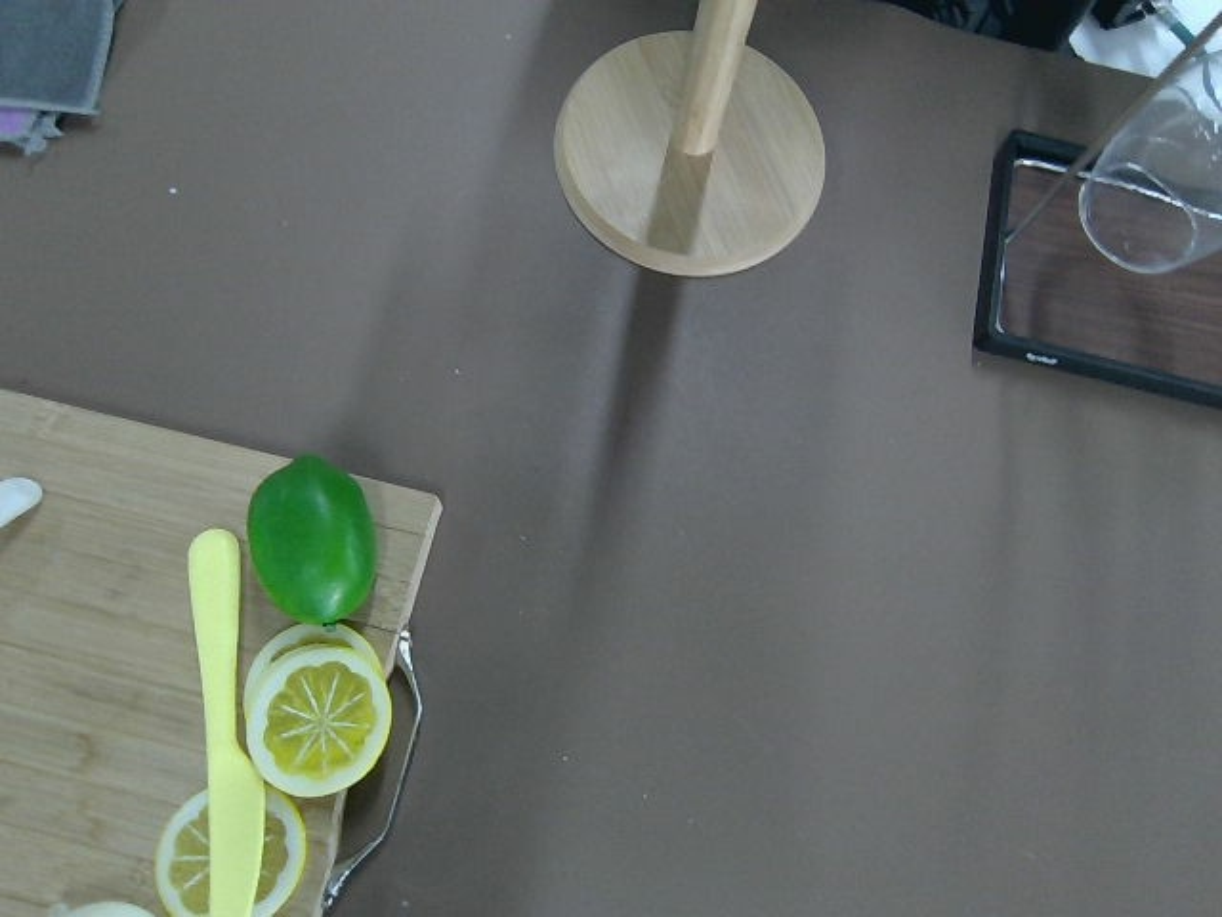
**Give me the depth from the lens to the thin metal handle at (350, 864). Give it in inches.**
14.5 inches

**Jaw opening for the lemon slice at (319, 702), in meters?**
0.058 meters

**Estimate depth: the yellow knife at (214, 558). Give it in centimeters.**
38.8 centimeters

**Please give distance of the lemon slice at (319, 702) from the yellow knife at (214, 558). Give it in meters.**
0.081 meters

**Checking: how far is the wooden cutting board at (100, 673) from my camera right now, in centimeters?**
37.8 centimeters

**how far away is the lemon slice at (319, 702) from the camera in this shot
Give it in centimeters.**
36.6 centimeters

